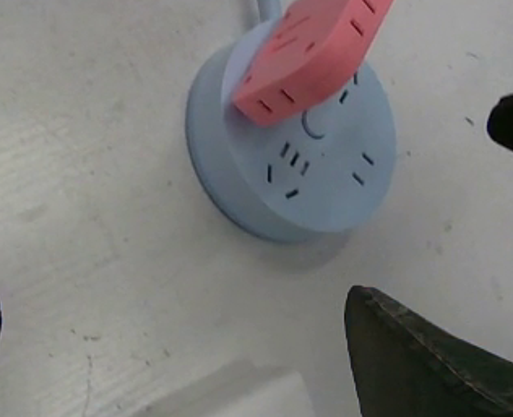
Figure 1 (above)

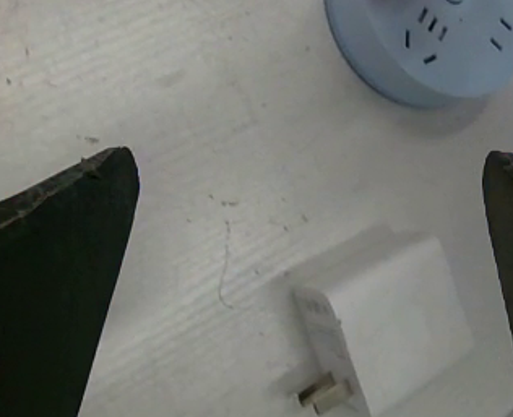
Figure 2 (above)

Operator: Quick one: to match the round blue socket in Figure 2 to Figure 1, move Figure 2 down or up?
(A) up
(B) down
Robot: (B)
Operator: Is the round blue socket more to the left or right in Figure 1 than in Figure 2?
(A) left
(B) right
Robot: (A)
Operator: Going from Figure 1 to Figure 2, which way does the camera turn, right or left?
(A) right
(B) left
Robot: (B)
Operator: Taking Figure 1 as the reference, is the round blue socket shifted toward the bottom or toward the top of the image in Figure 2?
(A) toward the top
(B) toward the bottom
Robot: (A)
